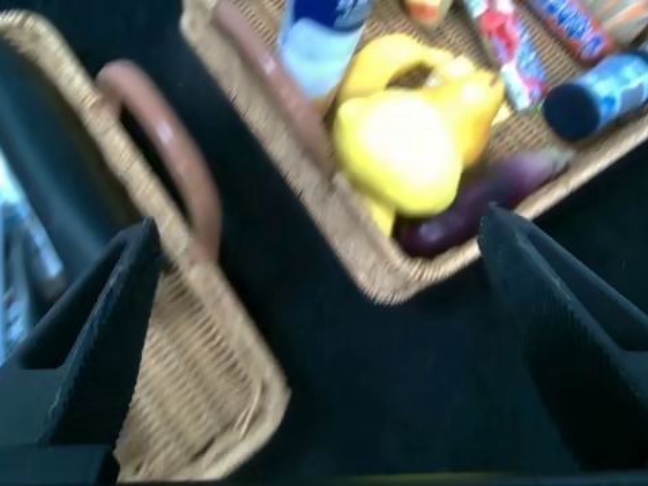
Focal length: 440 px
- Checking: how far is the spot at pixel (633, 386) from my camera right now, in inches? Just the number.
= 2.8
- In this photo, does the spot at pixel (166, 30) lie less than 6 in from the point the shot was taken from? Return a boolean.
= false
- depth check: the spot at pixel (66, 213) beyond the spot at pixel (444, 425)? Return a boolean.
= false
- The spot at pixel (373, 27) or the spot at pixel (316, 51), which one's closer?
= spot at pixel (316, 51)
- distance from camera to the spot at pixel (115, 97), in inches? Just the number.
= 8.9
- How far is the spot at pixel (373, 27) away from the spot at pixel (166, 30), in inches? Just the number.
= 7.0
